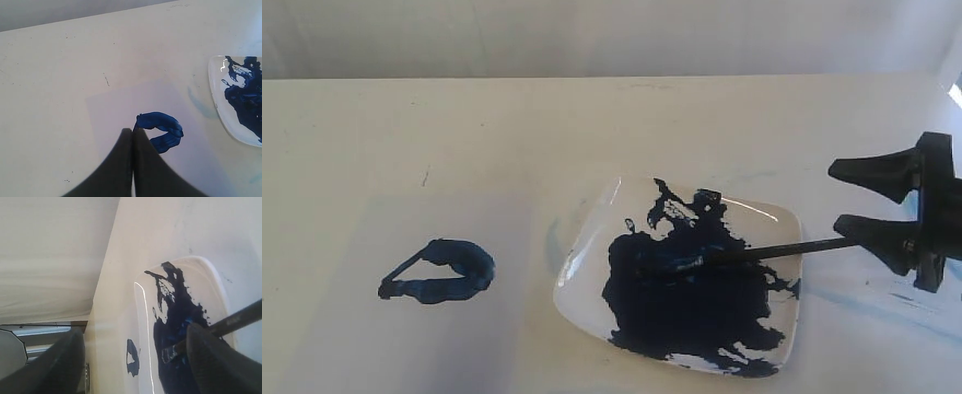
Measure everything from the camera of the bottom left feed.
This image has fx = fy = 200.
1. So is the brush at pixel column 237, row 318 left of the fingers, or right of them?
right
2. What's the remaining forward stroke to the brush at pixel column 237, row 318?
0.019m
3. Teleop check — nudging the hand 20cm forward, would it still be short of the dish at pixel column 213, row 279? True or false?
false
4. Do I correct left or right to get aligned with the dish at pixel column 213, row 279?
right
